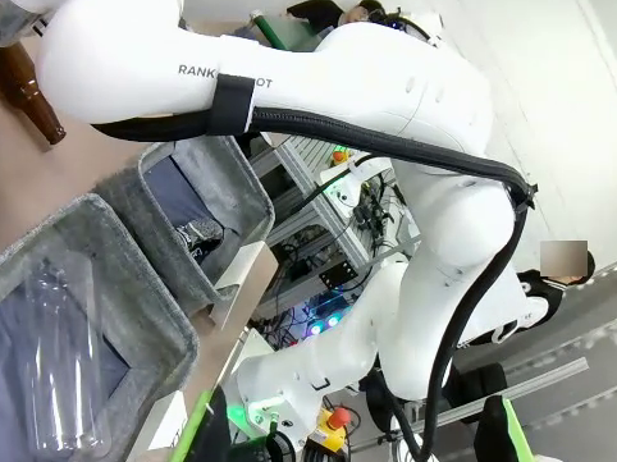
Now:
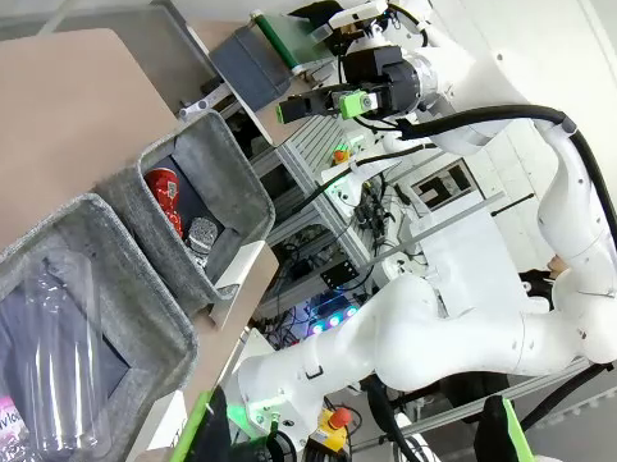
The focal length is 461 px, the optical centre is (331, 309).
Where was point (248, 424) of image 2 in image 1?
[248, 424]
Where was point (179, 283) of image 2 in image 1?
[179, 283]
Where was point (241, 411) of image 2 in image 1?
[240, 411]
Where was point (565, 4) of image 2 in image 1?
[564, 5]
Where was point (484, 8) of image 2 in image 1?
[483, 9]
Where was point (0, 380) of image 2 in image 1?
[0, 380]
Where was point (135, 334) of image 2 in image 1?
[135, 335]
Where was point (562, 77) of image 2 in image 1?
[561, 78]
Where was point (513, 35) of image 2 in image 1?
[512, 36]
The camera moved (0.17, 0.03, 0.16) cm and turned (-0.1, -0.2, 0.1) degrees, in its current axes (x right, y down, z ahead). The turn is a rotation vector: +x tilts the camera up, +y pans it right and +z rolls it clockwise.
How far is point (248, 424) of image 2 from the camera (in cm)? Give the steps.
Same point in image 1: (248, 424)
Lens distortion: small
With the camera's turn undone = (248, 424) rotated by (0.1, 0.2, -0.1) degrees = (250, 423)
Parallax in x = 250 - 248 = 2 px, too small to triangulate
Depth by eye ≈ 84.7 cm
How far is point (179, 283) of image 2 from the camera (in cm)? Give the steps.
Same point in image 1: (179, 283)
Lens distortion: small
With the camera's turn undone = (179, 283) rotated by (0.1, 0.2, -0.1) degrees = (181, 282)
Parallax in x = 181 - 179 = 2 px, too small to triangulate
Depth by eye ≈ 54.2 cm
